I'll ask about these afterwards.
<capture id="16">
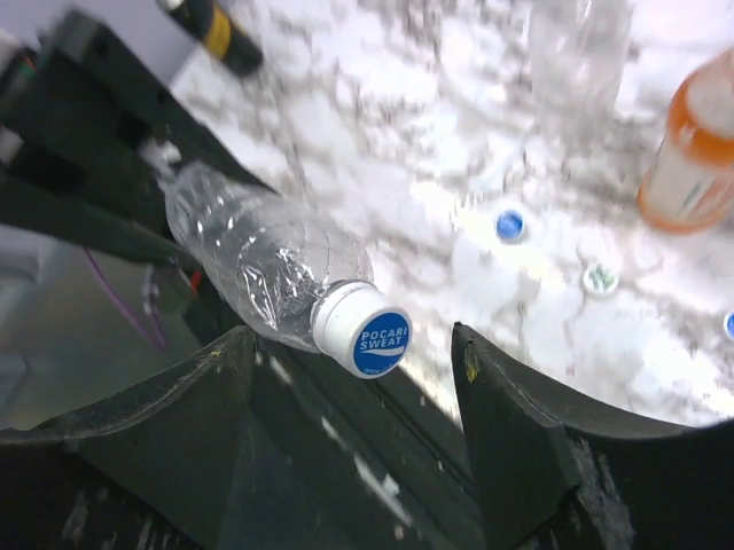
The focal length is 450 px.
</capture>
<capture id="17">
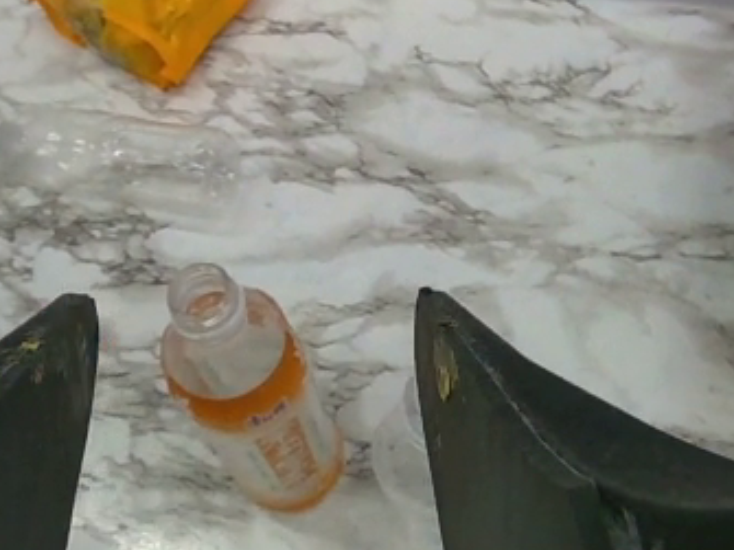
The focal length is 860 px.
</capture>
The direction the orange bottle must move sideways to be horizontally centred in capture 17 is right.
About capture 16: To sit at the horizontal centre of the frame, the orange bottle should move left.
